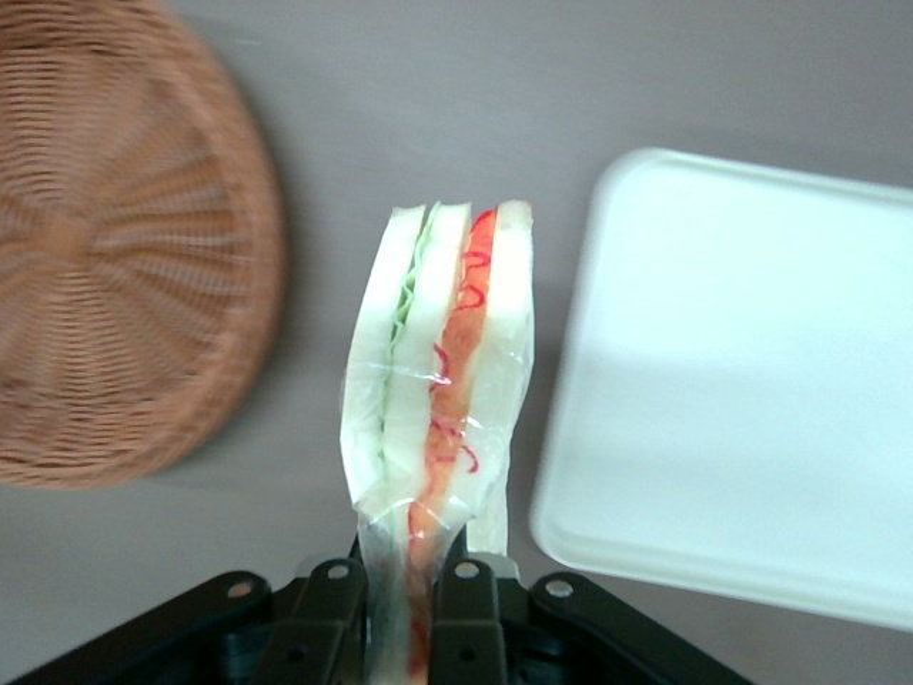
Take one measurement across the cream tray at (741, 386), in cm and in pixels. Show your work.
True size ≈ 27.1 cm
Edge pixels: (717, 594), (787, 172)
Size in pixels = √((787 − 717)² + (594 − 172)²) = 428 px
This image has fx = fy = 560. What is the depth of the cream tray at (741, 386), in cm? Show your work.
Depth = focal length × true size / size in pixels = 560 × 27.1 / 428 = 35.5 cm
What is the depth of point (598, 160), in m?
0.324
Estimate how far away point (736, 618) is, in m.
0.374
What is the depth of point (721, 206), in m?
0.322
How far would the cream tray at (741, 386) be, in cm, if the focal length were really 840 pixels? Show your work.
Depth = focal length × true size / size in pixels = 840 × 27.1 / 428 = 53.2 cm
